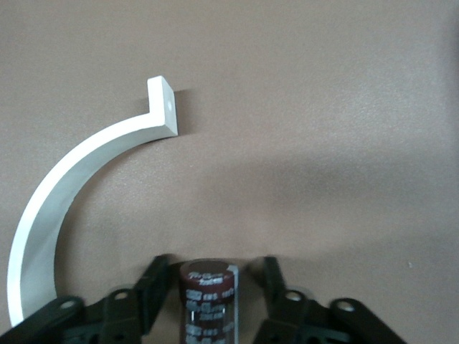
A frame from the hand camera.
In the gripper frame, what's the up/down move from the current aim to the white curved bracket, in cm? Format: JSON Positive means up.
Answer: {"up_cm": 1.9}
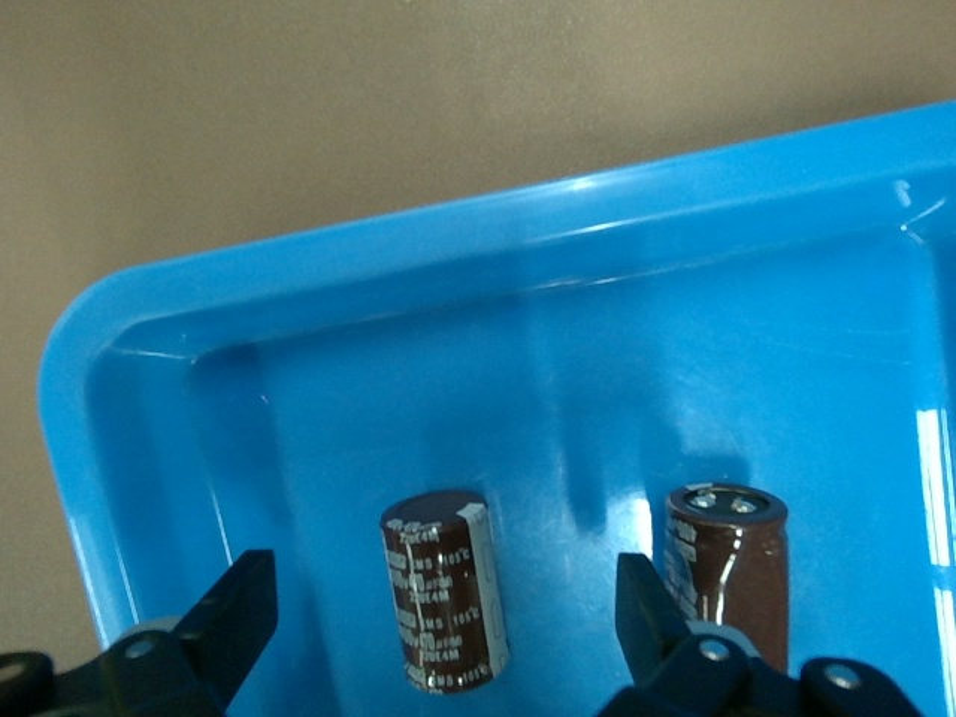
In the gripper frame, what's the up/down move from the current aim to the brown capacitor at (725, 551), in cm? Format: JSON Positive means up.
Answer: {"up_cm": 1.7}
